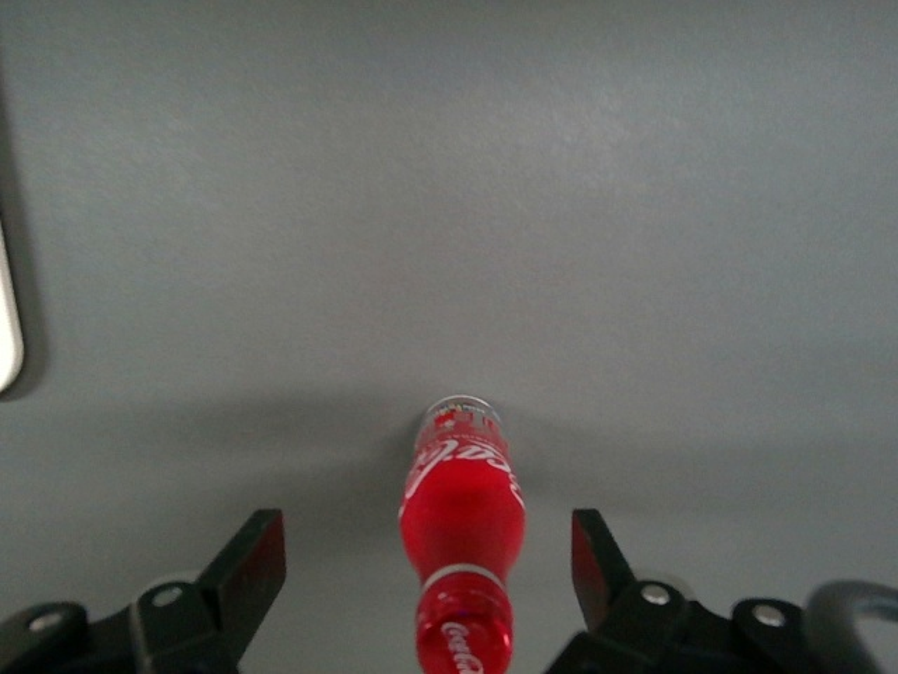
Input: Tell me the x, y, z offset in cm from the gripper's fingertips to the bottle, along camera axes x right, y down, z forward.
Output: 1.3, 0.6, 3.8
